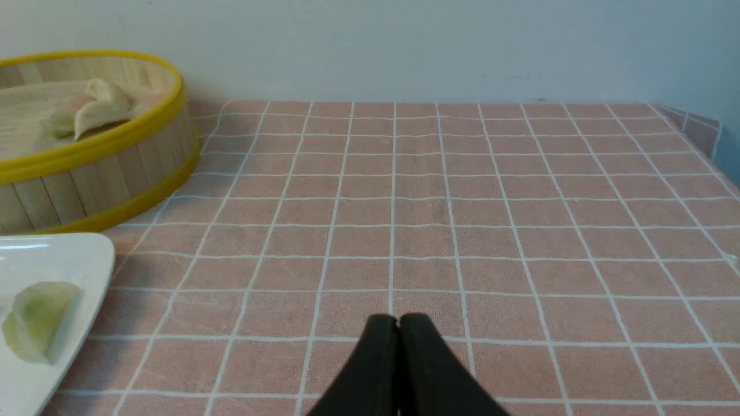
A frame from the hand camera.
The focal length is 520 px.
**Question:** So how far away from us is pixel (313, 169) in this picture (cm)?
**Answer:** 47 cm.

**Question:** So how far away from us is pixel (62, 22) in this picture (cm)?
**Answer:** 56 cm.

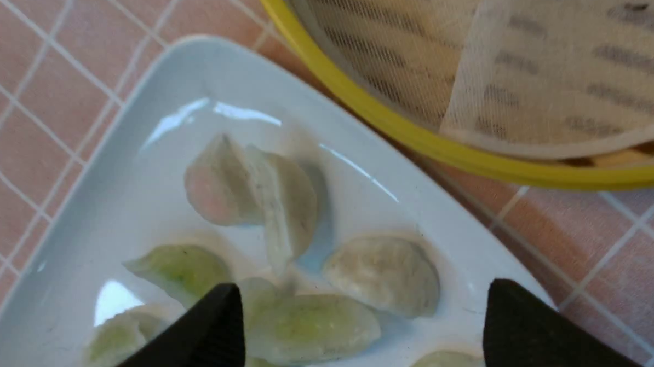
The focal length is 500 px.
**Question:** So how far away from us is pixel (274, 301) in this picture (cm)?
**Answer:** 24 cm.

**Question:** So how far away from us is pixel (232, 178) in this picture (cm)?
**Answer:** 24 cm.

